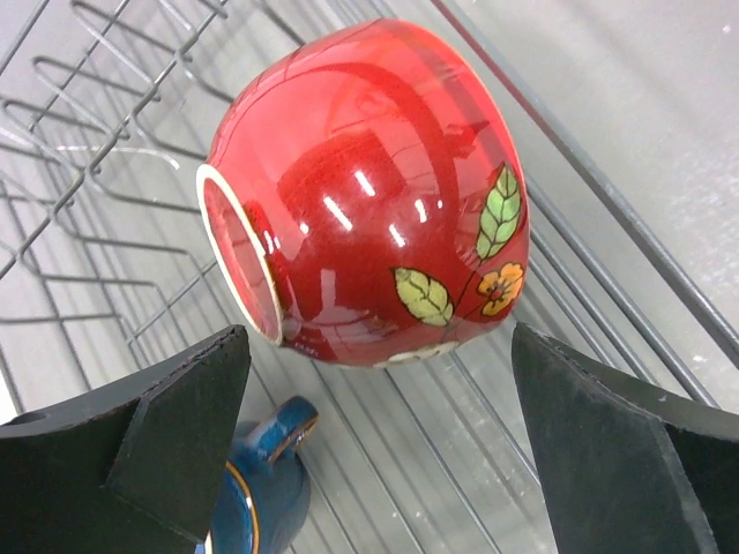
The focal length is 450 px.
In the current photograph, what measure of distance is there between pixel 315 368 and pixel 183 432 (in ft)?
0.44

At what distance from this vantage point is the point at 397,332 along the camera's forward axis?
0.365ft

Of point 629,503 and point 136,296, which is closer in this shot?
point 629,503

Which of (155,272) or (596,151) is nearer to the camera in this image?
(596,151)

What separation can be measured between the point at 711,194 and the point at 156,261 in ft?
0.96

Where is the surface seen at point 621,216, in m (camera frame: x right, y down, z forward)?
(0.097, -0.024, 0.177)

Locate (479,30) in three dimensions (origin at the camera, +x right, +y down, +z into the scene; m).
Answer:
(0.047, -0.112, 0.202)

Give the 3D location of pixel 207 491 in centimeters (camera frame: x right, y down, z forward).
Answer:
(-4.3, 5.5, 11.4)

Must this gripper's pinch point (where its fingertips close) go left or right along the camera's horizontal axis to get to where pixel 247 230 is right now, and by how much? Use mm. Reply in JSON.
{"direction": "left", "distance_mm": 32}

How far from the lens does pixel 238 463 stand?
0.19m

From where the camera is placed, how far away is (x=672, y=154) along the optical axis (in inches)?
6.71

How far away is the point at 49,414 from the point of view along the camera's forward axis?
0.08 meters

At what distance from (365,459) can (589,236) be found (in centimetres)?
14.6

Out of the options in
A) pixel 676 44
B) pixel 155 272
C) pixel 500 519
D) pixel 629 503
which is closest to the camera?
pixel 629 503

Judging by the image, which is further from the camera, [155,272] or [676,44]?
[155,272]

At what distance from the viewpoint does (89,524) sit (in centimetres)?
7.1

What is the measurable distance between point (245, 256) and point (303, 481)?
150 mm

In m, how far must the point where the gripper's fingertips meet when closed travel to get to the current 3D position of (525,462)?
0.10

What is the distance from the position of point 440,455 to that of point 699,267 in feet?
0.43

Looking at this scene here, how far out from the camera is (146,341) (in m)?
0.29

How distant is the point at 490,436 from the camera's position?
197 mm

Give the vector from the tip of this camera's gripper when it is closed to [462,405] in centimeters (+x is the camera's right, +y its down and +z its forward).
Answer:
(3.8, 3.8, 5.3)

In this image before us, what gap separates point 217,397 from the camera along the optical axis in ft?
0.40

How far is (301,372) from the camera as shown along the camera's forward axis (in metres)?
0.24

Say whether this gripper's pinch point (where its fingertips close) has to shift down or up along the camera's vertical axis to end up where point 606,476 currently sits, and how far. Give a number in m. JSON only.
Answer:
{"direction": "down", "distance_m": 0.019}

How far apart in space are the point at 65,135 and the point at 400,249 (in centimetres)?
34.3

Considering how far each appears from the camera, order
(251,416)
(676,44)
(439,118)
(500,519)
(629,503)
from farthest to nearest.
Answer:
(251,416), (500,519), (676,44), (439,118), (629,503)
